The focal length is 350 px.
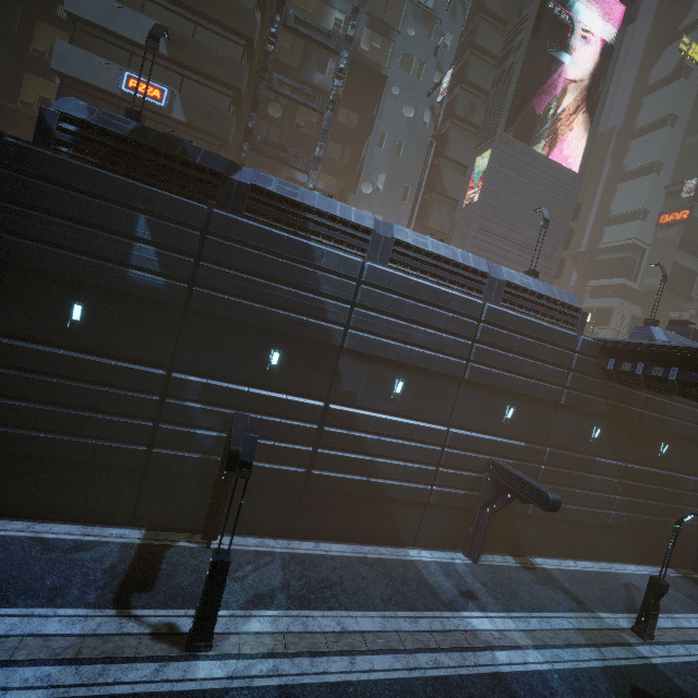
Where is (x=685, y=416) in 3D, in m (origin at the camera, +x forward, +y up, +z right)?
(20.67, -3.97, 19.93)

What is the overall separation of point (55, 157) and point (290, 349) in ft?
31.1

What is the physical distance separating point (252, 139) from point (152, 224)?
1359 centimetres

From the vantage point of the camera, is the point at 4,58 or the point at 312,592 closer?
the point at 312,592

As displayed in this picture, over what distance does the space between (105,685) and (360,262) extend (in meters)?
13.9

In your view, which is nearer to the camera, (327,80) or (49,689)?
(49,689)

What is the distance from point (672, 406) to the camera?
20250 millimetres

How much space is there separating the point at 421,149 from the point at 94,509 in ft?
98.0

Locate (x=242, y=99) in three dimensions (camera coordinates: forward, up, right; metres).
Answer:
(21.78, 15.55, -6.64)

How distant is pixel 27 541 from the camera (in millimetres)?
10969

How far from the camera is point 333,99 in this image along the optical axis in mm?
22922

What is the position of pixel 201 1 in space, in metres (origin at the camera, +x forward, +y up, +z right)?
(19.52, 19.42, -8.26)

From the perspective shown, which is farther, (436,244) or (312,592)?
(436,244)

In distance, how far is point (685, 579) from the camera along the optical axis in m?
20.9

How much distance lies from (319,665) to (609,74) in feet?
145

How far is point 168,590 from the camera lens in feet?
34.7

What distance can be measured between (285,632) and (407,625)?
421cm

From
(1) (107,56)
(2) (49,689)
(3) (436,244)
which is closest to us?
(2) (49,689)

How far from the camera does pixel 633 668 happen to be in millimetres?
12555

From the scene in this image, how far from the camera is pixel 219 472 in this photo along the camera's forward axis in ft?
42.3

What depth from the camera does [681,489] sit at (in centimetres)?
2167

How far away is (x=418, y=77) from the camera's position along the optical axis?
26.7 meters

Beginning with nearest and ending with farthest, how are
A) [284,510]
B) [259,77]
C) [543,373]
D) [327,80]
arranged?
[284,510] < [543,373] < [259,77] < [327,80]
